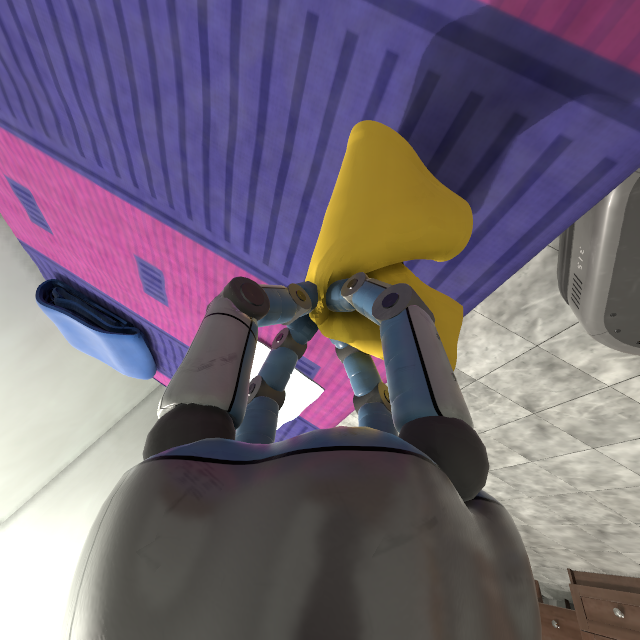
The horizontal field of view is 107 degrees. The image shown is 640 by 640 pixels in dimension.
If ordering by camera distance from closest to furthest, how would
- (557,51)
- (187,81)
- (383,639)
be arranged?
(383,639) < (557,51) < (187,81)

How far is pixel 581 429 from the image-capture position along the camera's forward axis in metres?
0.908

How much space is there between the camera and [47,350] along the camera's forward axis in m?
1.067

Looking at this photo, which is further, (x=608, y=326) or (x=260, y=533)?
(x=608, y=326)

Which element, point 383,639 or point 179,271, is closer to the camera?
point 383,639

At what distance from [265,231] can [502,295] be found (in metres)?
0.766

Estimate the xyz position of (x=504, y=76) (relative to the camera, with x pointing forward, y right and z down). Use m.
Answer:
(0.185, 0.146, -0.192)

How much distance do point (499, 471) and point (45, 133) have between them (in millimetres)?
2045

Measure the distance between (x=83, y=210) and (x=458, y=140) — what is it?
0.736 metres

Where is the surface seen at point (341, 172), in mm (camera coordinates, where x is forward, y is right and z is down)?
(157, 14, -99)

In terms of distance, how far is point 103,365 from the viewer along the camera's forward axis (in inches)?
55.08

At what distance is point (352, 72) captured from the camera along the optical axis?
21.8 centimetres

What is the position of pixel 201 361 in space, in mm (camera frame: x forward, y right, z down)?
(52, -26, 9)

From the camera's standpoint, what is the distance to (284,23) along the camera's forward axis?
0.714 ft

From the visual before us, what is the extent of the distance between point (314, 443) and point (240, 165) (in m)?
0.377

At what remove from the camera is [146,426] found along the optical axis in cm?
185.1

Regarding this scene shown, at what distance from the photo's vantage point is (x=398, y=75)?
0.207m

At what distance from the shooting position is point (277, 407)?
105mm

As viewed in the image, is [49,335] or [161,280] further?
[49,335]

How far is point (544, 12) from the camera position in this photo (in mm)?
163

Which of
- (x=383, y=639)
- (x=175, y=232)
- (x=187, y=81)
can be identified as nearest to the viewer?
(x=383, y=639)

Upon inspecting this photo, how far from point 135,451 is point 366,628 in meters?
2.387

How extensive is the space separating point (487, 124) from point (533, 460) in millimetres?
1504
